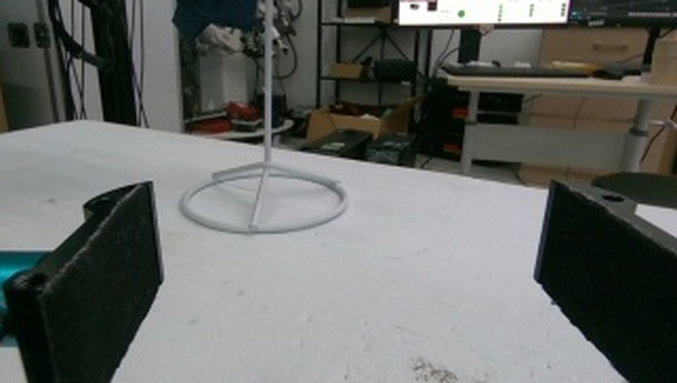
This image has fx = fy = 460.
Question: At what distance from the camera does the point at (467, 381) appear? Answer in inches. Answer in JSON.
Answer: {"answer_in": 7.6}

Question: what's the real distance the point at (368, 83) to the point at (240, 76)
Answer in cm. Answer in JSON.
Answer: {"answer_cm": 92.7}

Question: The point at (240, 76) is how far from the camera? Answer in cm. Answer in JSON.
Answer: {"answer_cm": 327.6}

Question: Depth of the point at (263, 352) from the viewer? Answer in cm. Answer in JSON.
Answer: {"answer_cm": 20.2}

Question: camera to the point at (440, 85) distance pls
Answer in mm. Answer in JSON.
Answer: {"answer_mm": 2724}

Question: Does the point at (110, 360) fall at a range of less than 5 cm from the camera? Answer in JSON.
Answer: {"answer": false}

